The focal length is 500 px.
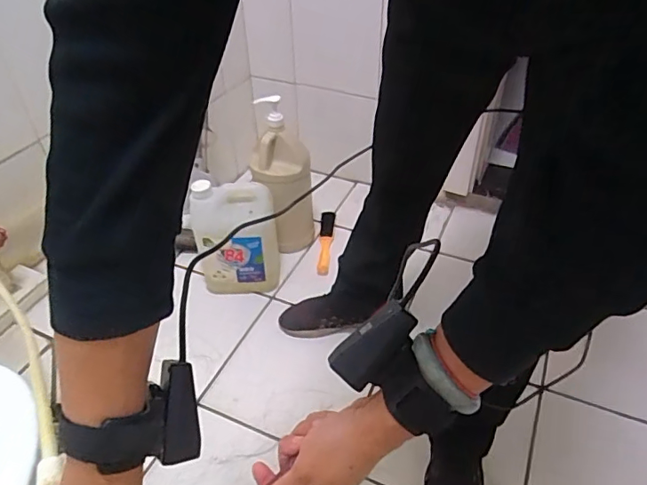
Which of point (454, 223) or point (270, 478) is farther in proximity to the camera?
point (454, 223)

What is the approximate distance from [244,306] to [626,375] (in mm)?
834

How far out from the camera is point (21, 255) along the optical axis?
121.3 centimetres

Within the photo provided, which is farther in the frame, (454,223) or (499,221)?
(454,223)

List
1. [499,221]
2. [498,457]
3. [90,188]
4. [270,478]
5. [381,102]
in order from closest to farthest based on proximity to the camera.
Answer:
1. [90,188]
2. [270,478]
3. [499,221]
4. [381,102]
5. [498,457]

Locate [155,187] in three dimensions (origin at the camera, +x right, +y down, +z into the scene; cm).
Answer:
(-9.4, -3.1, 28.3)

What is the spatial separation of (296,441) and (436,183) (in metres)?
0.518

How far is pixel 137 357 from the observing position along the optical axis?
1.035ft

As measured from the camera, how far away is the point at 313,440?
38.3 cm

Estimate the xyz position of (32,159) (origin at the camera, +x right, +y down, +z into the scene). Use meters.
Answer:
(-0.688, -0.197, 1.194)

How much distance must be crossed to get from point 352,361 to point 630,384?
936 mm

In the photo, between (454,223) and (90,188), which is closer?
(90,188)

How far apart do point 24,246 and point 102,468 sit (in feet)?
3.573

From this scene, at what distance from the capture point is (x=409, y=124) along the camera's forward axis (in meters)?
0.722

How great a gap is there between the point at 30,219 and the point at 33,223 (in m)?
0.034

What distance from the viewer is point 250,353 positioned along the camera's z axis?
1.062 metres

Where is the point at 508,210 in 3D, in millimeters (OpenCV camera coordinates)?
(228, -40, 617)

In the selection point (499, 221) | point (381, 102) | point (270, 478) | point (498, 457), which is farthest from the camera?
point (498, 457)

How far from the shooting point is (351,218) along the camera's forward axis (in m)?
1.432

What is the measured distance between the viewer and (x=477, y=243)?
1340 millimetres

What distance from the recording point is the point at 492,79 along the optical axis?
626 mm

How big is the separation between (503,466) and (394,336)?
62.3 cm

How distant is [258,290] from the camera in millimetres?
1177
